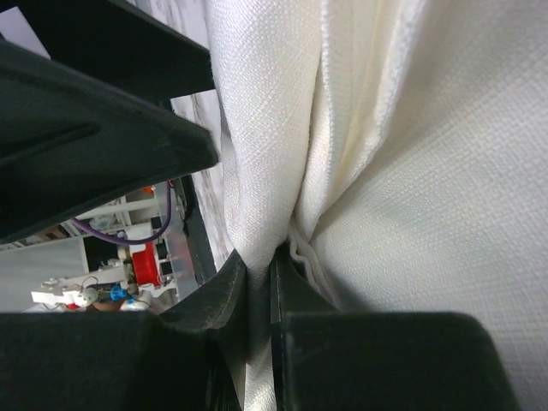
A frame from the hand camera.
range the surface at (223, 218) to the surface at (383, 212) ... 17.8 centimetres.
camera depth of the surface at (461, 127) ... 6.6 centimetres.
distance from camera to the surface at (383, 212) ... 9.2 centimetres.
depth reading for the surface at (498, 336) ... 6.6 centimetres.
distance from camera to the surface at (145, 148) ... 10.2 centimetres.
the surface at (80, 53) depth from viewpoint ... 14.9 centimetres.
